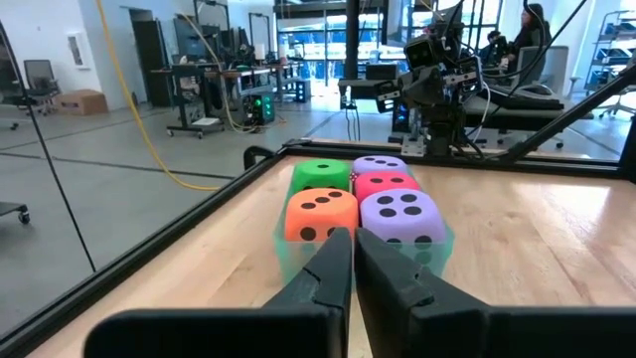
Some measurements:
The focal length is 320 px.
What's the distance from my viewpoint to the spot at pixel 34,244?
1: 4.4 feet
2: 6.7 feet
Answer:
2
Depth-wise, the spot at pixel 317,20 or the spot at pixel 445,290: which comes first?
1: the spot at pixel 445,290
2: the spot at pixel 317,20
Answer:
1
Compare the depth of the spot at pixel 168,113 and the spot at pixel 225,245; which is closer to the camera?
1: the spot at pixel 225,245
2: the spot at pixel 168,113
Answer:
1
Checking: how far is the spot at pixel 278,36 from my camera right now?
1: 17.5 feet
2: 9.1 feet
Answer:
1
